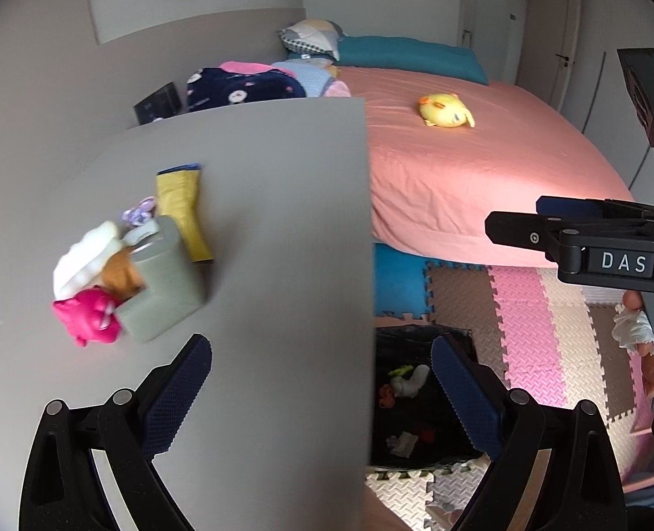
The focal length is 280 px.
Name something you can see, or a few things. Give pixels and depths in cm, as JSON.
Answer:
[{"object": "small grey holder", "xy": [162, 281], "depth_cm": 13.2}, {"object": "black trash bag", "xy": [417, 413], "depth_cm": 71.8}, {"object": "pink toy", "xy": [90, 318], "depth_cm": 12.4}, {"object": "yellow wrapper", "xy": [182, 214], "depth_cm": 19.3}, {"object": "grey desk", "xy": [254, 204], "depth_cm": 22.9}]

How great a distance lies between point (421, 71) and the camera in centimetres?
147.6

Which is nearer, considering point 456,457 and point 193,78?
point 456,457

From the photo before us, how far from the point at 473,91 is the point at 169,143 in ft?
5.515

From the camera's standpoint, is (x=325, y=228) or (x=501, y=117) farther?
(x=501, y=117)

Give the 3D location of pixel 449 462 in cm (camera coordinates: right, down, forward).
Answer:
(28.0, 44.6, 47.7)

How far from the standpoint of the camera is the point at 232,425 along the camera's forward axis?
123mm

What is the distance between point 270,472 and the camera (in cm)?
10.8

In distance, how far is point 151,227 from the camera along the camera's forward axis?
20.1 centimetres

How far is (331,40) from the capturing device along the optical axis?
1.398 m

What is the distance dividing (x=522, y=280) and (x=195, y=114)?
1.283m

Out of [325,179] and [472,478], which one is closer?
[325,179]

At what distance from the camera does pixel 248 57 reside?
37.85 inches

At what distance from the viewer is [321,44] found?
1.359 m

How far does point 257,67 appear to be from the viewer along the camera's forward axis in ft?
1.977

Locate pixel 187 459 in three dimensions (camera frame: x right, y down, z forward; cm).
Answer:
(-7.4, 10.4, 10.9)

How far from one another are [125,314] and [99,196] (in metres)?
0.262

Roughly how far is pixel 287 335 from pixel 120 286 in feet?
0.396
